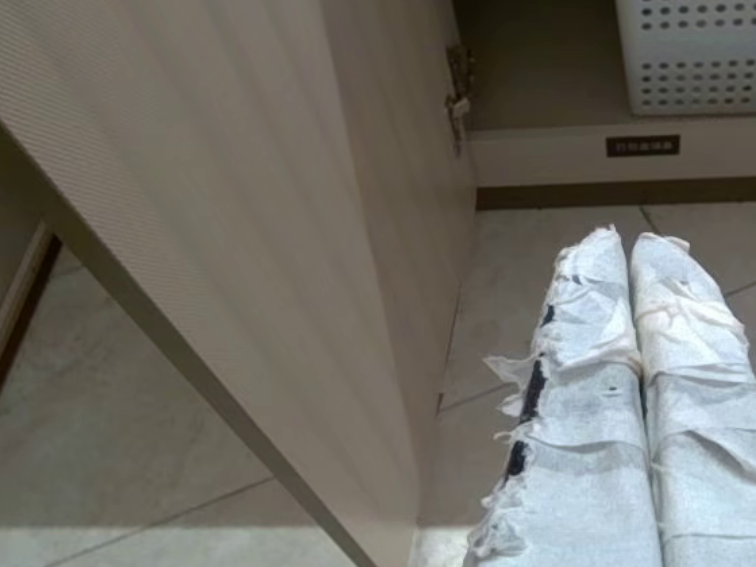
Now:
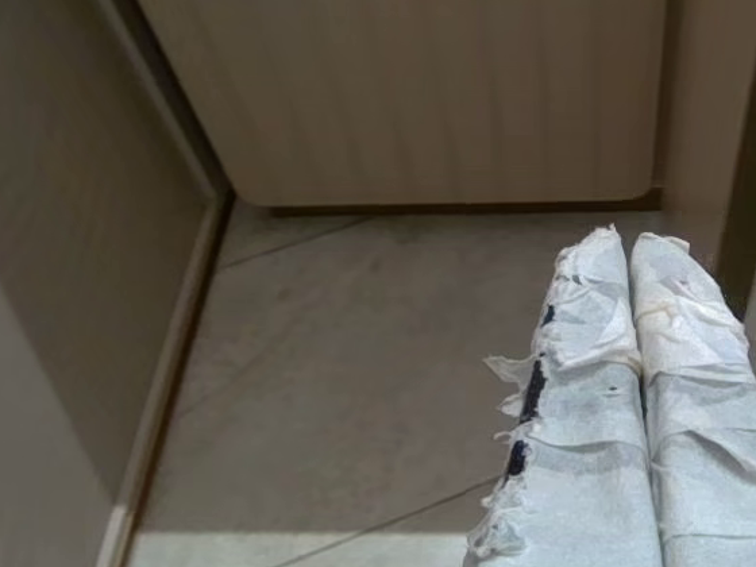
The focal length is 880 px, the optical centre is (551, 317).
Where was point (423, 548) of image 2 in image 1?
[201, 541]
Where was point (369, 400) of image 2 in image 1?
[172, 399]
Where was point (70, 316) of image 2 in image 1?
out of view
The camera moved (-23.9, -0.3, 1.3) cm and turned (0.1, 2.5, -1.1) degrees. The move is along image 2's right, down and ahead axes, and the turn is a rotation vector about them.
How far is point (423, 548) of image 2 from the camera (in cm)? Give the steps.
In image 1: (201, 541)
Lens distortion: small
Corrected for the turn = (201, 541) rotated by (-0.1, -2.5, 1.1) degrees = (151, 540)
Parallax in x = 151 − 423 = -272 px
Pixels from centre = 151 − 551 = -400 px
Depth = (focal length × move right − pixels from centre × move ahead) / parallax = (880 × (-23.9) − (-400) × 1.3) / (-272) = (-21032 − (-520)) / (-272) = -20512 / (-272) = 75.4 cm
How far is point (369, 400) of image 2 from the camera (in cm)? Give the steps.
In image 1: (172, 399)
Lens distortion: small
Corrected for the turn = (172, 399) rotated by (-0.1, -2.5, 1.1) degrees = (124, 394)
Parallax in x = 124 − 369 = -245 px
Pixels from centre = 124 − 551 = -427 px
Depth = (focal length × move right − pixels from centre × move ahead) / parallax = (880 × (-23.9) − (-427) × 1.3) / (-245) = (-21032 − (-555.1)) / (-245) = -20476.9 / (-245) = 83.6 cm
